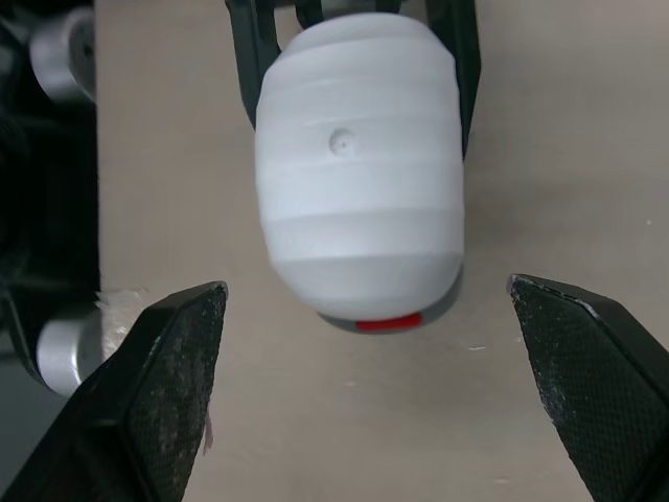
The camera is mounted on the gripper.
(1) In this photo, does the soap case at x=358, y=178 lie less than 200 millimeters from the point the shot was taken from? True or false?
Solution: true
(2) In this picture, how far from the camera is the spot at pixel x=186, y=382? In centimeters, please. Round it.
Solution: 7 centimeters
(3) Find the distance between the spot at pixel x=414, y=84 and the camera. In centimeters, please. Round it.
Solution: 11 centimeters
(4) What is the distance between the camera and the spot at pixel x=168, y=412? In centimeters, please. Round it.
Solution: 7 centimeters
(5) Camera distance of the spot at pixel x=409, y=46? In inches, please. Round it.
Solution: 4 inches
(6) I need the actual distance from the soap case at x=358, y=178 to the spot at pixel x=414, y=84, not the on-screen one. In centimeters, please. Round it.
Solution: 3 centimeters
